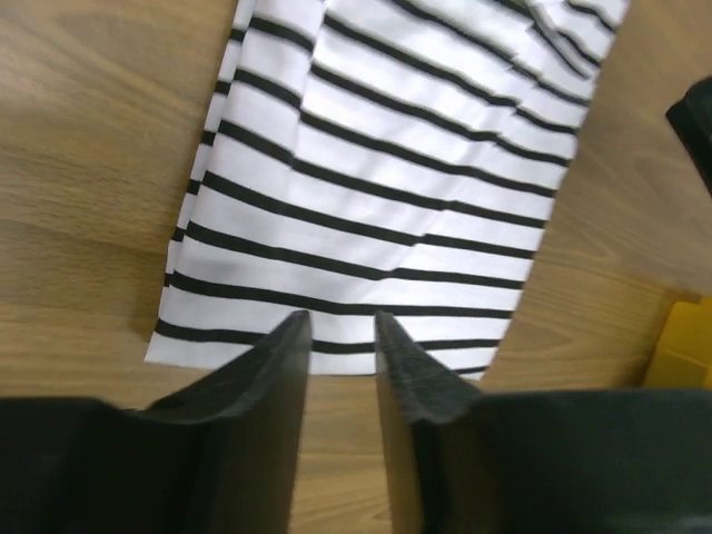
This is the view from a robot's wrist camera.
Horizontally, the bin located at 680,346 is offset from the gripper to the right.
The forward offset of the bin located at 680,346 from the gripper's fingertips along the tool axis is 12.3 centimetres.
